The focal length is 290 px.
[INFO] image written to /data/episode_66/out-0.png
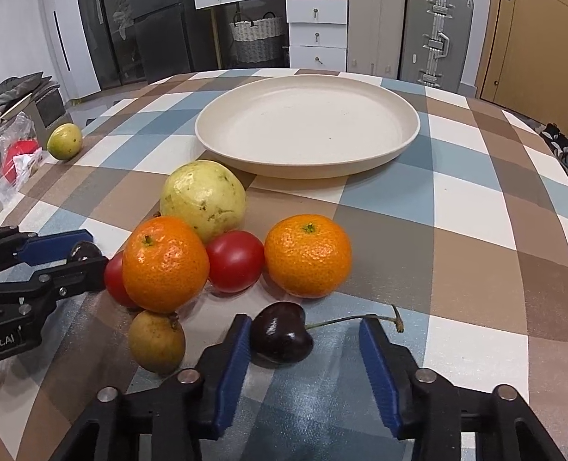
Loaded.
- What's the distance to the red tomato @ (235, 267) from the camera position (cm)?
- About 14.9 cm
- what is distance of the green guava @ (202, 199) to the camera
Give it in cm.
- About 15.5 cm
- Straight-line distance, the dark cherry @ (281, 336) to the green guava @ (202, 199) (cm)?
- About 8.5 cm
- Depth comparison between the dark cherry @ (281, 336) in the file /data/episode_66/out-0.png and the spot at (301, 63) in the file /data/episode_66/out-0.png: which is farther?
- The spot at (301, 63) in the file /data/episode_66/out-0.png
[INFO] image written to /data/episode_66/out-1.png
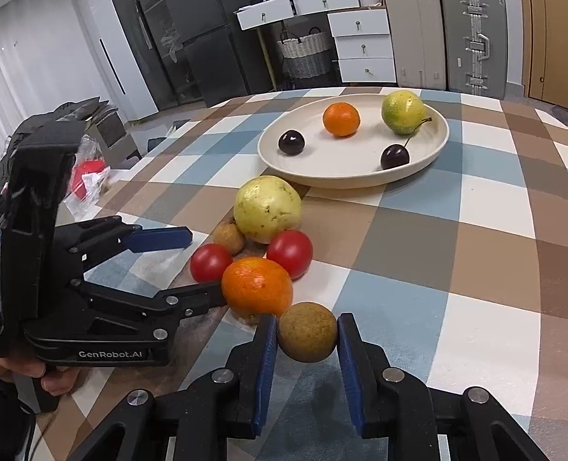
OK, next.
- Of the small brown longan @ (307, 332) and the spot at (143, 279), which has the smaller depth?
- The small brown longan @ (307, 332)
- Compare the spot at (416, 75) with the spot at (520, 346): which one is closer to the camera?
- The spot at (520, 346)
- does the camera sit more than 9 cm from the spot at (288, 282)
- Yes
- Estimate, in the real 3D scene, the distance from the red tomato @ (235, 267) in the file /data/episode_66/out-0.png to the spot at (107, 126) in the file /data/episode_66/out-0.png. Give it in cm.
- About 42.2 cm
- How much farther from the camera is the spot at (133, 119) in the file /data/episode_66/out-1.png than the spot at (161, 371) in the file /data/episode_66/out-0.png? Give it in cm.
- 331.9 cm
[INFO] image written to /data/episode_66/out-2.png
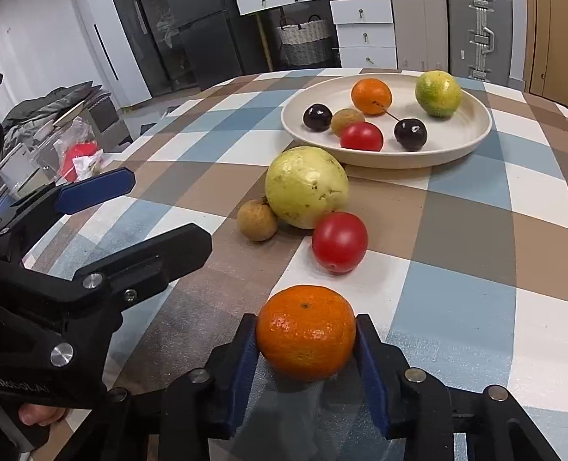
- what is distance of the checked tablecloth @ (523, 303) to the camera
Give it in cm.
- About 12.2 cm
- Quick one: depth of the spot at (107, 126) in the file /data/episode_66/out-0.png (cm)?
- About 39.4 cm
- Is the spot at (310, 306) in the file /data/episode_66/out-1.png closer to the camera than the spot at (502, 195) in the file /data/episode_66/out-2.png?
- Yes
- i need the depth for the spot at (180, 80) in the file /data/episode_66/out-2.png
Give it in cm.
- About 260.7 cm
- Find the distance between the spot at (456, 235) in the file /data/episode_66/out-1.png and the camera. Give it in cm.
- About 19.8 cm
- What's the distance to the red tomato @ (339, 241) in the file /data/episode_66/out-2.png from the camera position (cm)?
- About 15.7 cm
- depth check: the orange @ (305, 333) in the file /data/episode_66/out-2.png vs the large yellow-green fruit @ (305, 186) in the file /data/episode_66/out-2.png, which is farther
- The large yellow-green fruit
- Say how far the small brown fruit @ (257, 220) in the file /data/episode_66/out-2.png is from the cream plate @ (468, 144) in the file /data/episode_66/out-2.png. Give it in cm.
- About 17.8 cm
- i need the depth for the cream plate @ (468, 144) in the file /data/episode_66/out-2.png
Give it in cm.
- About 18.7 cm
